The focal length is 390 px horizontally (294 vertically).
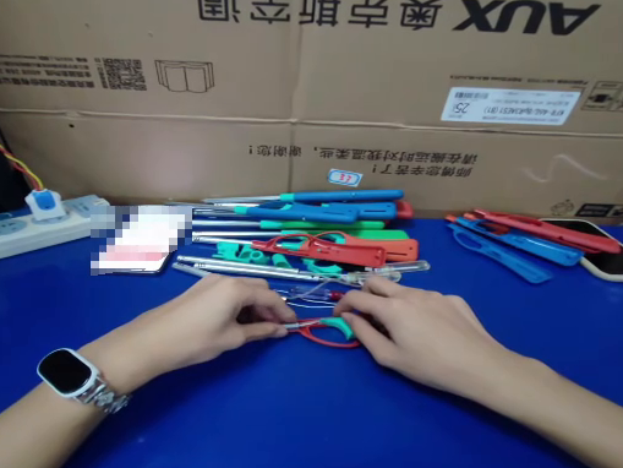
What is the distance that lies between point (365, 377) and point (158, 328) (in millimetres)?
157

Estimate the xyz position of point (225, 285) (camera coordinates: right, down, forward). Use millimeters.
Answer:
(-63, 50, 287)

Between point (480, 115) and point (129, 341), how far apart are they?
17.99 inches

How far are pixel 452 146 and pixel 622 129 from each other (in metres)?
0.194

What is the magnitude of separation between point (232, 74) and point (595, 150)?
0.450 meters

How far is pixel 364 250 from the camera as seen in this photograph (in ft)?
1.463

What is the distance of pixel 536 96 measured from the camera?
43.3 cm

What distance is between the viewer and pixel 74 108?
1.419 ft

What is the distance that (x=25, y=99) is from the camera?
1.388 ft

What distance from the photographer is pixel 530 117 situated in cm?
45.2

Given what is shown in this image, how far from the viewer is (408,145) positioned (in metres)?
0.479

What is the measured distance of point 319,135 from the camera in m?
0.467

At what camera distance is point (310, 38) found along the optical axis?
0.384 metres

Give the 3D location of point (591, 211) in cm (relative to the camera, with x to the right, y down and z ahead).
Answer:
(39.8, -4.4, 57.1)

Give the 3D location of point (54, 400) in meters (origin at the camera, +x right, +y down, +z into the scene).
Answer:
(-0.142, 0.121, 0.219)

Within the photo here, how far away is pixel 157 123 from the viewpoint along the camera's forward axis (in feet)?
1.471

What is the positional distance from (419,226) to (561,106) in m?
0.244

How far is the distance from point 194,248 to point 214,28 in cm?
30.1
